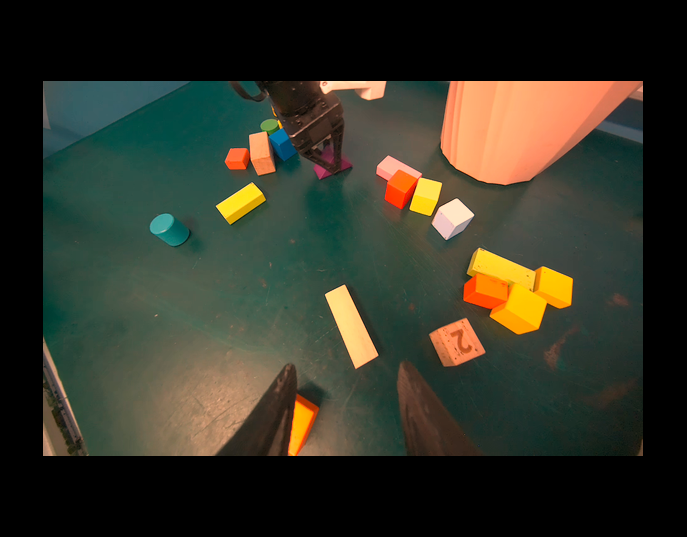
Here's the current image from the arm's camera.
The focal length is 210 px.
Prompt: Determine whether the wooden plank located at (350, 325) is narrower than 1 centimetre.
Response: No

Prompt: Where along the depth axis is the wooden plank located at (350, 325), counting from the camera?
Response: 21.5 centimetres

